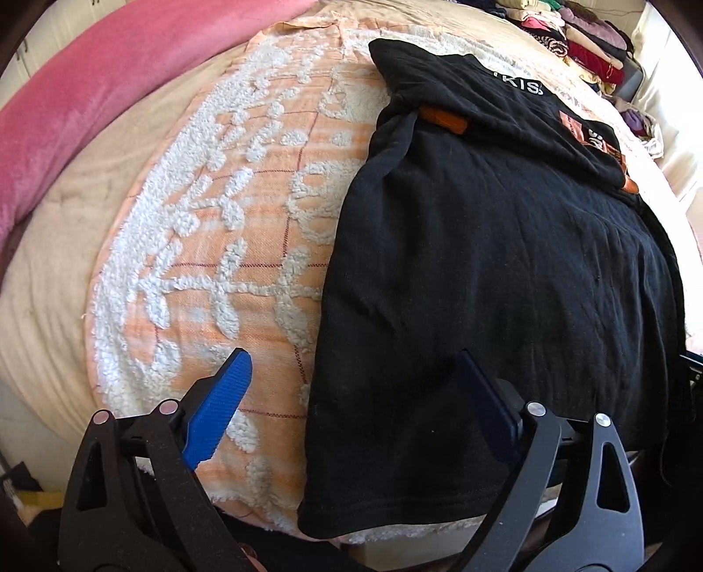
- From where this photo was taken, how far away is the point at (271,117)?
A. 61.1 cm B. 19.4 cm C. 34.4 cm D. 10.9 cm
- B
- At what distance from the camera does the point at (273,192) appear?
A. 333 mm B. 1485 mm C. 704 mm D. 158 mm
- D
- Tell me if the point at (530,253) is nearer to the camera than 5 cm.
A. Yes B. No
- B
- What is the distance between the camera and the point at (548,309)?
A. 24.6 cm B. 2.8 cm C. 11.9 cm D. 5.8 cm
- C
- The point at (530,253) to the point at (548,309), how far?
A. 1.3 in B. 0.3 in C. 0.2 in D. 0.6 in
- A
